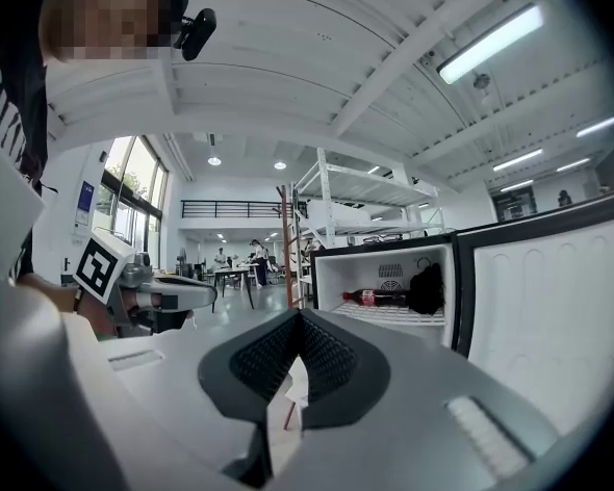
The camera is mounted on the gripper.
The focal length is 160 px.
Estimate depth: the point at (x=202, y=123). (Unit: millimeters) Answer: The point at (x=202, y=123) sits about 1190 mm away.
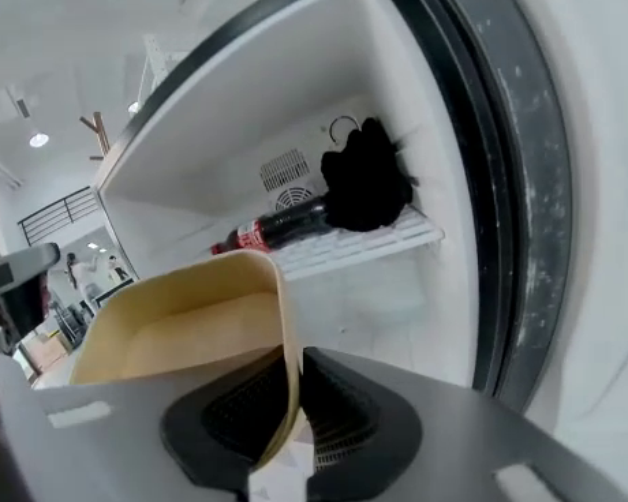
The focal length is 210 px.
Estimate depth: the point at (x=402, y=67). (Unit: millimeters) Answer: The point at (x=402, y=67) sits about 102 mm away.
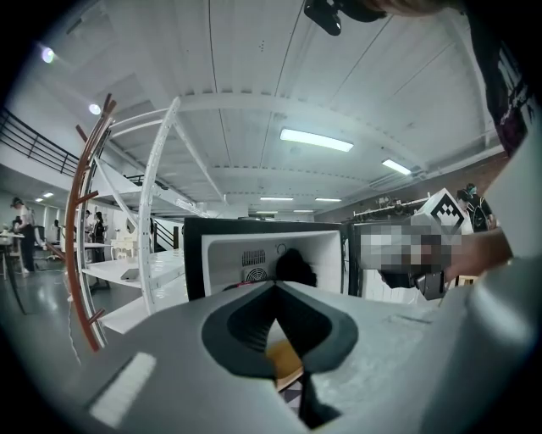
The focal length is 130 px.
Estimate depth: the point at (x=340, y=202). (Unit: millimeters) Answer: The point at (x=340, y=202) sits about 4882 mm away.
